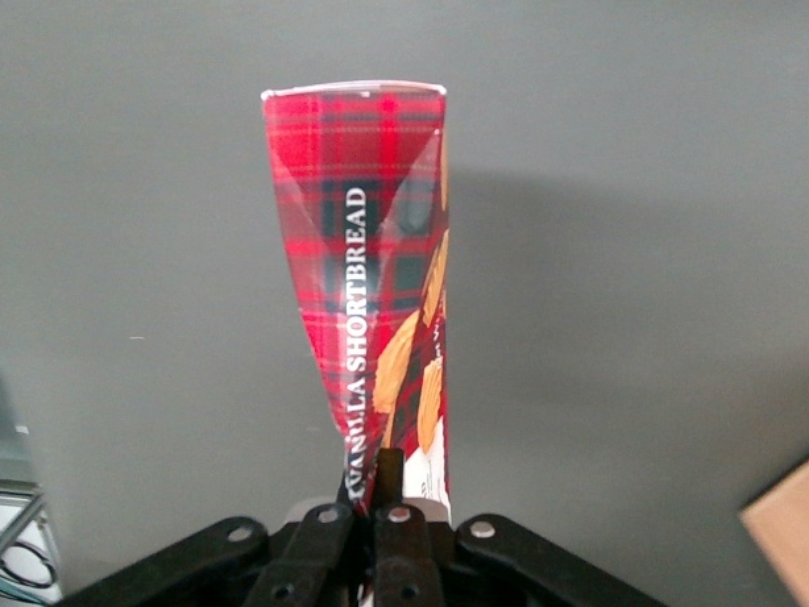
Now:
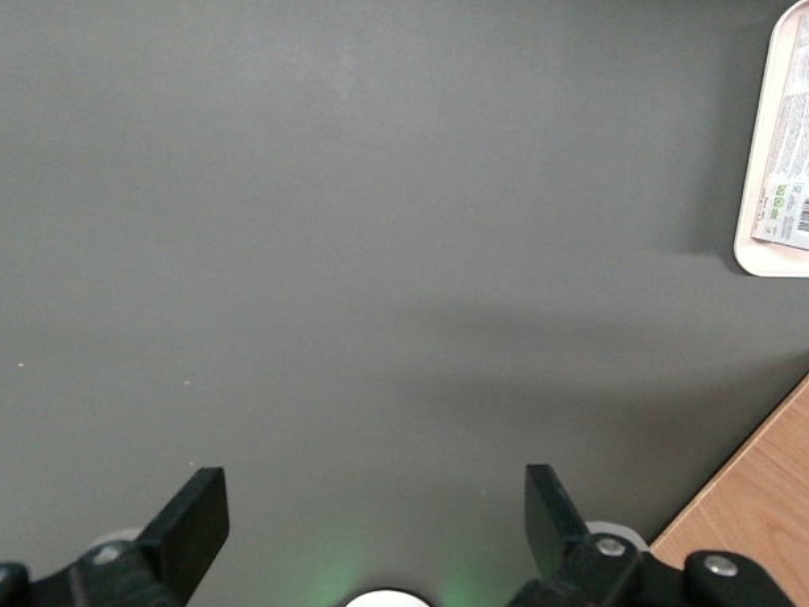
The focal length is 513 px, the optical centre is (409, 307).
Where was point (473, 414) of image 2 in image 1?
[610, 381]
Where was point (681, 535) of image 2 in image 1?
[803, 491]
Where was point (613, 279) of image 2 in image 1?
[781, 251]
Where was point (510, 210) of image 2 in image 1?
[684, 177]
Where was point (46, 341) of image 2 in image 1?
[168, 313]
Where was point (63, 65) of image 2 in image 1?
[183, 6]
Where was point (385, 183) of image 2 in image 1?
[550, 148]
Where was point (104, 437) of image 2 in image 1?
[229, 404]
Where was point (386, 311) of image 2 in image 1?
[534, 282]
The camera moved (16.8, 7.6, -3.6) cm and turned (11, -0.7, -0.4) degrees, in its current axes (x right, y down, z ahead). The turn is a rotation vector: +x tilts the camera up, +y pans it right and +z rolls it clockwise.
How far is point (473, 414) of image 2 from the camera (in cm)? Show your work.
Same point in image 1: (610, 381)
Lens distortion: small
Corrected for the turn = (610, 381) rotated by (-11, 0.7, 0.4) degrees = (626, 488)
Parallax in x = 626 - 473 = 153 px
Pixels from centre = 626 - 409 = 217 px
Depth = (focal length * move right - pixels from centre * move ahead) / parallax = (513 * 16.8 - 217 * (-3.6)) / 153 = (8618.4 - (-781.2)) / 153 = 9399.6 / 153 = 61.4 cm
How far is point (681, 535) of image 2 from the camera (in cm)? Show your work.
Same point in image 1: (803, 491)
Lens distortion: small
Corrected for the turn = (803, 491) rotated by (-11, 0.7, 0.4) degrees = (850, 618)
Parallax in x = 850 - 681 = 169 px
Pixels from centre = 850 - 409 = 441 px
Depth = (focal length * move right - pixels from centre * move ahead) / parallax = (513 * 16.8 - 441 * (-3.6)) / 169 = (8618.4 - (-1587.6)) / 169 = 10206 / 169 = 60.4 cm
